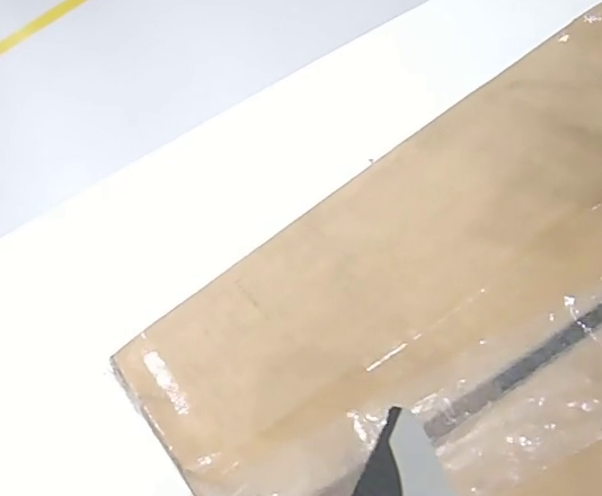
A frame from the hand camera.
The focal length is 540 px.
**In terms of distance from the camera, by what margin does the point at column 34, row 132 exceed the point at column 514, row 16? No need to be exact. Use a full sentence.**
The point at column 34, row 132 is farther from the camera than the point at column 514, row 16 by 1036 mm.

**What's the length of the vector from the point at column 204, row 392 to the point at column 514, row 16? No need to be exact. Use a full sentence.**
From the point at column 204, row 392 to the point at column 514, row 16 it is 501 mm.

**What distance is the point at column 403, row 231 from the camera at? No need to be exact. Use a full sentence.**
Along the camera's viewing axis, the point at column 403, row 231 is 279 mm out.

